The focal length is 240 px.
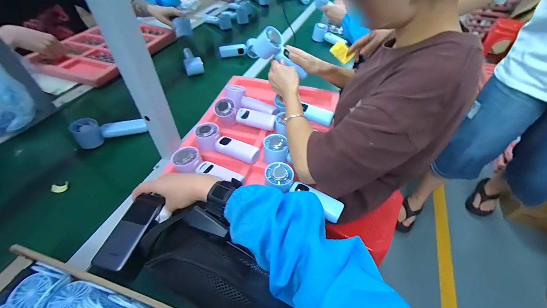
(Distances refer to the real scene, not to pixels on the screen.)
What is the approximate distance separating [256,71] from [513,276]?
4.895ft

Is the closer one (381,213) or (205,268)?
(205,268)

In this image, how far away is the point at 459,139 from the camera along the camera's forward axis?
941 millimetres

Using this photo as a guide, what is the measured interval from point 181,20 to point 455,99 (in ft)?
3.12

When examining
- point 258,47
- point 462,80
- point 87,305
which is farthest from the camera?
point 258,47

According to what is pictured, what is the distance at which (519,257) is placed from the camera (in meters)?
1.15

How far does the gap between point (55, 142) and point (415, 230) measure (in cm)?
151.2

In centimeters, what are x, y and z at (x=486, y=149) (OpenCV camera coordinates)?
(80.8, -1.9, 89.5)

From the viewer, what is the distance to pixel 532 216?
120.5 cm

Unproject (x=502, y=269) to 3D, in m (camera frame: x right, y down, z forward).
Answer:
(1.105, 0.558, 1.135)

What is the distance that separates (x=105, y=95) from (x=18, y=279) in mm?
575

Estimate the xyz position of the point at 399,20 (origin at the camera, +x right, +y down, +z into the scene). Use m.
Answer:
(0.207, -0.219, 0.386)

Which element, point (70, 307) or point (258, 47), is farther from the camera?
point (258, 47)

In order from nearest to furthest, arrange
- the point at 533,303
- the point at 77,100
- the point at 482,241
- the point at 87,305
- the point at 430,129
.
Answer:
the point at 87,305
the point at 430,129
the point at 77,100
the point at 533,303
the point at 482,241

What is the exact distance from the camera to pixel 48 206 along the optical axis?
1.485 ft

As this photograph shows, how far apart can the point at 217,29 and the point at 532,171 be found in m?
1.54

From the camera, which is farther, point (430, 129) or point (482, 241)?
point (482, 241)

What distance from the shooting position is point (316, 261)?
273mm

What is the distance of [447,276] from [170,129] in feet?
4.34

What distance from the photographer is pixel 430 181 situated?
119.4 centimetres

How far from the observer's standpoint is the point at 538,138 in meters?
0.85

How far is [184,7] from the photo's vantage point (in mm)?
1253

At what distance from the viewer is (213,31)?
4.161 ft
